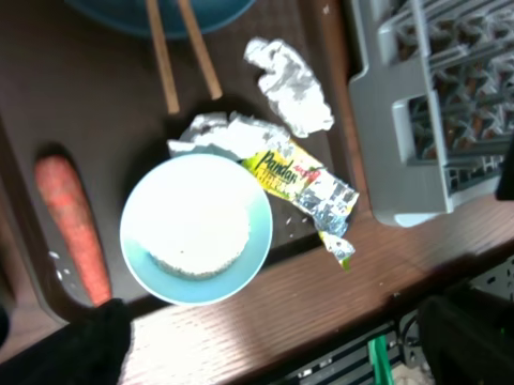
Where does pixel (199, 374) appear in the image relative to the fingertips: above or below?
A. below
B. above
A.

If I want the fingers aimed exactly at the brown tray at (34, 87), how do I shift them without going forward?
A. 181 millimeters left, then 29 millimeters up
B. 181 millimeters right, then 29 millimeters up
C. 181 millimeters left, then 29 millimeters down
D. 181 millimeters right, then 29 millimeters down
A.

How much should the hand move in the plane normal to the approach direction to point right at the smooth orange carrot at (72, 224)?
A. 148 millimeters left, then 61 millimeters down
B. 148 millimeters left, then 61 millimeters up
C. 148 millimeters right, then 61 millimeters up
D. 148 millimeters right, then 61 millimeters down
A.

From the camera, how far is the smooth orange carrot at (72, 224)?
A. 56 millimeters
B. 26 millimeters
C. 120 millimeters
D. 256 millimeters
D.

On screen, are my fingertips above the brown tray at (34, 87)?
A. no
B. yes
A.

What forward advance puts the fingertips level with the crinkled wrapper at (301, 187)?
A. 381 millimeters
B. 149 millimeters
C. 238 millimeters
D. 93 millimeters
C.

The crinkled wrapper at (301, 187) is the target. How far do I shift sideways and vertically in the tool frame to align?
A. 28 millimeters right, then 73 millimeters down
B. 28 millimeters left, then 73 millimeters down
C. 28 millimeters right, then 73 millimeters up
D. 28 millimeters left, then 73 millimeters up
A.

